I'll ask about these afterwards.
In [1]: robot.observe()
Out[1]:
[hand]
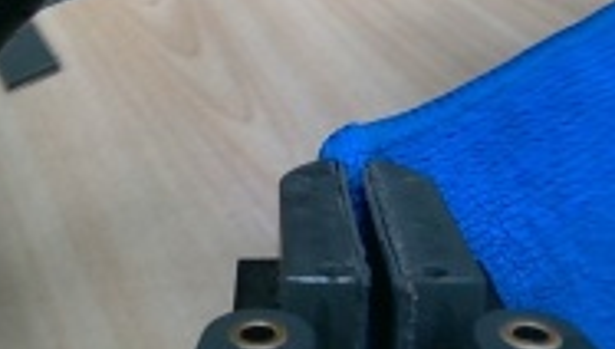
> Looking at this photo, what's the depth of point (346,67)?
25.5 cm
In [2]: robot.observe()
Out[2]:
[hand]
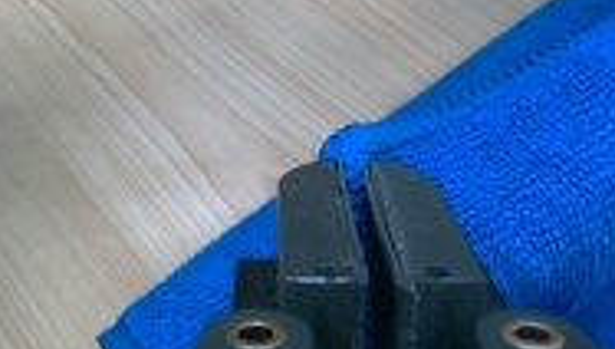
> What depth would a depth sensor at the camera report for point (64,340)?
16.7 cm
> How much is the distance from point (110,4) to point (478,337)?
20.5 cm
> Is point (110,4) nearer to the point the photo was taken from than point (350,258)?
No
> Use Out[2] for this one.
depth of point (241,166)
19.6 cm
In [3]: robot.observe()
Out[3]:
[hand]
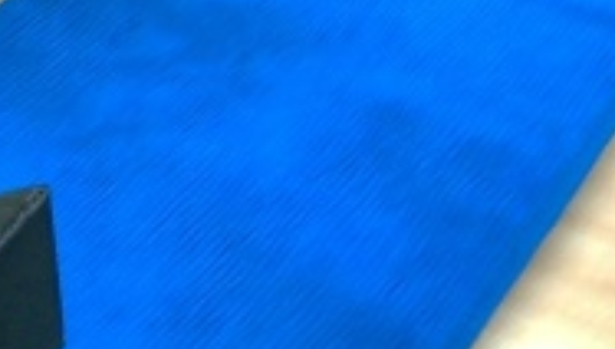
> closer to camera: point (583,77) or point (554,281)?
Point (554,281)
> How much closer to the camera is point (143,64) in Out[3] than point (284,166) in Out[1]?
3.6 cm
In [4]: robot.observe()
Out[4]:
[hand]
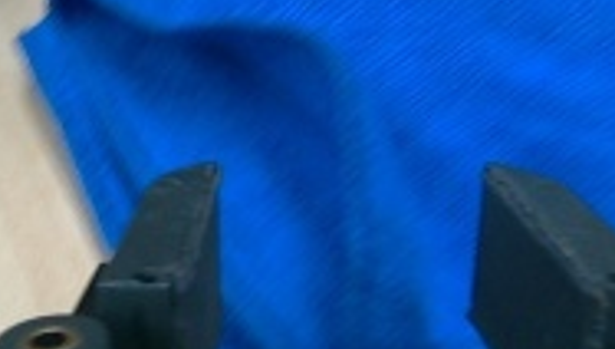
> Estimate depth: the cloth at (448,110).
17.0 cm
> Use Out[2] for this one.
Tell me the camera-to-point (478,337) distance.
6.9 cm
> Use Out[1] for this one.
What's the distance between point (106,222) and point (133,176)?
1.8 cm
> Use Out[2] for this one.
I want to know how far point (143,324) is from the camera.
13.2 cm
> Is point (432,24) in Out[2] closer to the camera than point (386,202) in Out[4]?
No
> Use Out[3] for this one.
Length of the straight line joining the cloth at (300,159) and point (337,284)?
3.4 cm
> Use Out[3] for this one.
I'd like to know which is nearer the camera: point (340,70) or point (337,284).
Point (337,284)
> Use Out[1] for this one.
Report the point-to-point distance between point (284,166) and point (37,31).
11.8 cm
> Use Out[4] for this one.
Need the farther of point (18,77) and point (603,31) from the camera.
Point (18,77)
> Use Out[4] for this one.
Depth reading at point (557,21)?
17.4 cm
